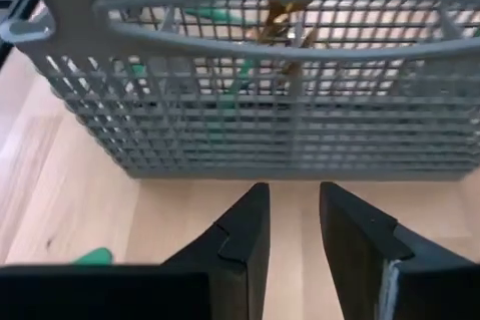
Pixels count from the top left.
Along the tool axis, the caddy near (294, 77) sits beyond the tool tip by 9.4 cm.
